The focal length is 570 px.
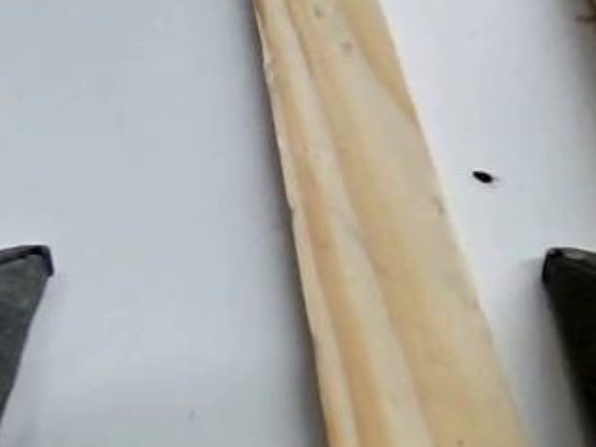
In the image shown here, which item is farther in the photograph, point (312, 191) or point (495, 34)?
point (495, 34)

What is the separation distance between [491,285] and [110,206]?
0.07m

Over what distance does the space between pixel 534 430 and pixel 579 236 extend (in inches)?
1.39

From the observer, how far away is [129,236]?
107 millimetres

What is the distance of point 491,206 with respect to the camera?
107mm

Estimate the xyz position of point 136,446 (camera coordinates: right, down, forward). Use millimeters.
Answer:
(-26, 36, 92)

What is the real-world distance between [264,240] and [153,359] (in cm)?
2.9

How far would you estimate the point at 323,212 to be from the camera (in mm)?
93

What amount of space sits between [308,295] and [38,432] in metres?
0.05

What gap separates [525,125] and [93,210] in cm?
8.6

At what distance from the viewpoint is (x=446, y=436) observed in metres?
0.08

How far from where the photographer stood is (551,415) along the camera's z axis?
9.3cm

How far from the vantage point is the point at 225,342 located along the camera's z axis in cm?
9.8

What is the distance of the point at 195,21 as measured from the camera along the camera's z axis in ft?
0.41

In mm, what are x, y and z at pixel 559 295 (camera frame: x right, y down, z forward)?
(43, 12, 97)

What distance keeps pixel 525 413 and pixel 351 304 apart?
0.03 m

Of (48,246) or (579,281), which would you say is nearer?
(579,281)

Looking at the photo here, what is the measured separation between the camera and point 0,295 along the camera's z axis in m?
0.08

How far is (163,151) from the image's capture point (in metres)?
0.11

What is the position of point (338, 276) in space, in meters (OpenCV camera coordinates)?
(0.006, 0.008, 0.089)
